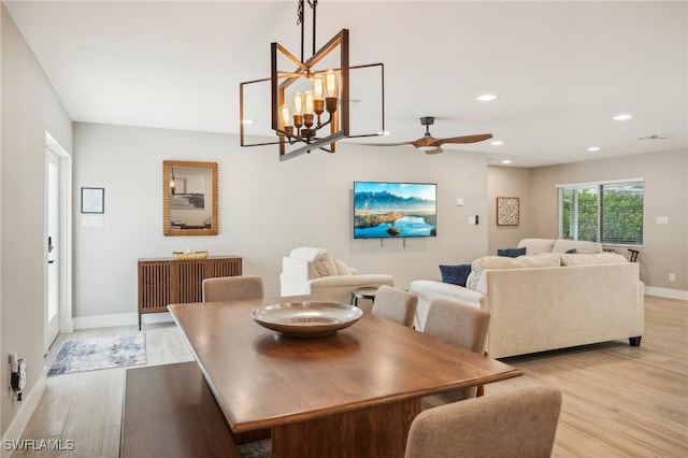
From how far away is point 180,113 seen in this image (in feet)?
15.5

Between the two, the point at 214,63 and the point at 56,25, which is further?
the point at 214,63

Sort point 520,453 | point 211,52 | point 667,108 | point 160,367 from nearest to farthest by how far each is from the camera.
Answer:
point 520,453 < point 160,367 < point 211,52 < point 667,108

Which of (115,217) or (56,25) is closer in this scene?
(56,25)

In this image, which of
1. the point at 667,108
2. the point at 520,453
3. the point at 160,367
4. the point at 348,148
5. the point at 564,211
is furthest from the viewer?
the point at 564,211

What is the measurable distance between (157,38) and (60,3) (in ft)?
1.79

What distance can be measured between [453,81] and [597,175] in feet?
19.3

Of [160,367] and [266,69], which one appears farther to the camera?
[266,69]

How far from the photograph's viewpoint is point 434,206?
7.09 metres

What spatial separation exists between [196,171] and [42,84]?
2304 mm

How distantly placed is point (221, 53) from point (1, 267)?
6.10 ft

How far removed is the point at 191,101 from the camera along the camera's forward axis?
4.27 metres

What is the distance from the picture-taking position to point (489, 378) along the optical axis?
142 centimetres

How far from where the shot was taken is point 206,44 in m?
2.95

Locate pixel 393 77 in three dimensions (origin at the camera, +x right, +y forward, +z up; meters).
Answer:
(0.41, 3.64, 1.23)

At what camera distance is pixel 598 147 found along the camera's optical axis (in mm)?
6945

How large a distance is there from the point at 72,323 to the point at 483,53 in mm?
4938

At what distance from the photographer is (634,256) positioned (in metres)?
7.53

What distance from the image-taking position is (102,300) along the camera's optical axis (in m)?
5.21

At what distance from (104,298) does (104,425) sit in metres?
2.88

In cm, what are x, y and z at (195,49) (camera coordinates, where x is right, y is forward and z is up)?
(-101, 303, 121)

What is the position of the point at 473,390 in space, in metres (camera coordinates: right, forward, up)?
(0.54, 1.88, -0.68)

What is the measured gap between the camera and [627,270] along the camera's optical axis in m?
4.28
